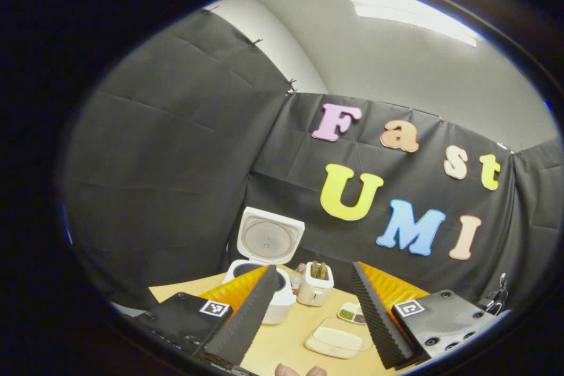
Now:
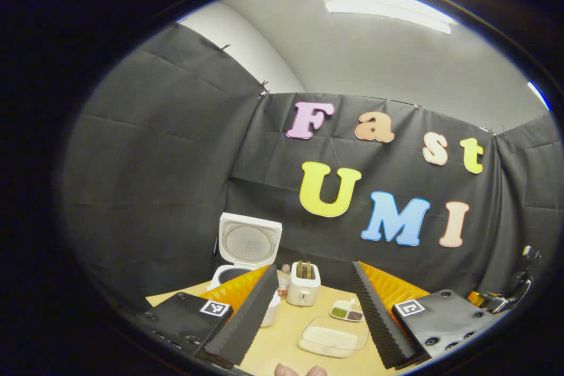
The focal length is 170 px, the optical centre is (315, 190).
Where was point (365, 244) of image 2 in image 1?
[380, 250]
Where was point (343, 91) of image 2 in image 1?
[369, 97]
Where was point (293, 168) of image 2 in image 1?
[316, 168]
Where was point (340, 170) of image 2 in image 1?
[363, 176]
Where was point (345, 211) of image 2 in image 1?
[364, 216]
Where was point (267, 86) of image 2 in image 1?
[294, 85]
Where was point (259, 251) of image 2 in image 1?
[277, 248]
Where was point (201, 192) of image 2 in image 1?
[220, 184]
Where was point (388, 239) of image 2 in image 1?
[401, 246]
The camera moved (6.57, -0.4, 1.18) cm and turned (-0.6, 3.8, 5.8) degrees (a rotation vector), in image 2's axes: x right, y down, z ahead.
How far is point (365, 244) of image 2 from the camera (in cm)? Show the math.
Match in image 1: (380, 250)
Lens distortion: too large to triangulate
Depth: about 94.8 cm
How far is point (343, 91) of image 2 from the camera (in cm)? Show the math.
Match in image 1: (369, 97)
Lens distortion: too large to triangulate
Depth: about 274.8 cm
